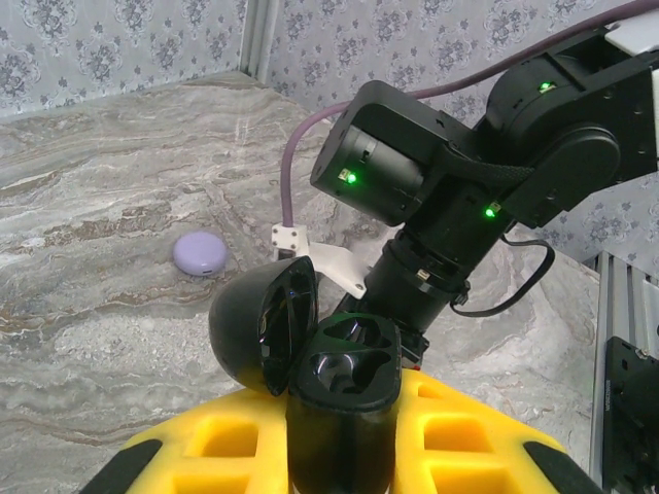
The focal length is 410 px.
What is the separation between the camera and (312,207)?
1.688 feet

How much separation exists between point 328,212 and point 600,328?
1.218 feet

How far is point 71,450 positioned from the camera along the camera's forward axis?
0.255 meters

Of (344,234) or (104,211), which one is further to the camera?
(344,234)

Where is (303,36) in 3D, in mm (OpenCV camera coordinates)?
(-59, -396, 753)

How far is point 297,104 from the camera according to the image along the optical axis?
2.376ft

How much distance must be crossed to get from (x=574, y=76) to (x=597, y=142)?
36 millimetres

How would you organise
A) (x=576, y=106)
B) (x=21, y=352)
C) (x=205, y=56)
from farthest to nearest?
(x=205, y=56), (x=21, y=352), (x=576, y=106)

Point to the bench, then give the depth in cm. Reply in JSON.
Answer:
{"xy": [103, 154], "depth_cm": 47.3}

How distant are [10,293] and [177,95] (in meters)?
0.417

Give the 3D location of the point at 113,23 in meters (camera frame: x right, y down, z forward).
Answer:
(-0.304, -0.310, 0.551)

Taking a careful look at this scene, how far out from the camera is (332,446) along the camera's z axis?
6.6 centimetres

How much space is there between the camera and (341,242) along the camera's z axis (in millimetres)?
480

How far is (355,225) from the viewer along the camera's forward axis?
511 mm

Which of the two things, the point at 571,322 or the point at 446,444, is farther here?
the point at 571,322

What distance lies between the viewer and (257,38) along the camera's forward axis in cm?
78.0

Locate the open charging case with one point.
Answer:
(345, 386)

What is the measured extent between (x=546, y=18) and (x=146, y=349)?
2.103ft

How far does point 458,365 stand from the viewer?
1.293 ft
